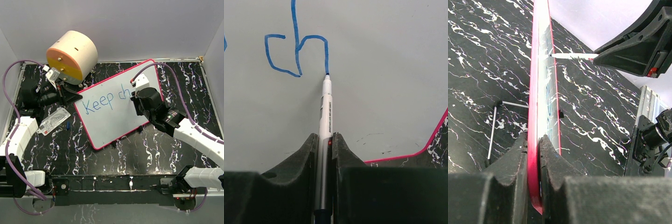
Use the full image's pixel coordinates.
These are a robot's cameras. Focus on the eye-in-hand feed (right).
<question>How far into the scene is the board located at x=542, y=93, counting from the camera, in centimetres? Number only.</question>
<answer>14.9</answer>
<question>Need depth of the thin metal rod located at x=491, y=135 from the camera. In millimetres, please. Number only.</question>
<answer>388</answer>
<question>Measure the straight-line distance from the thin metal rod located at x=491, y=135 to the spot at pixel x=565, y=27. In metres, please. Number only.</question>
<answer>0.572</answer>
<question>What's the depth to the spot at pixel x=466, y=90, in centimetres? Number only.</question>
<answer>41.2</answer>
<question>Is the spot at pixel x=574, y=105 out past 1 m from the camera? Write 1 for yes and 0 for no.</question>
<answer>0</answer>
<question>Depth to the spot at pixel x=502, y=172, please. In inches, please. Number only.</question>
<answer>2.9</answer>
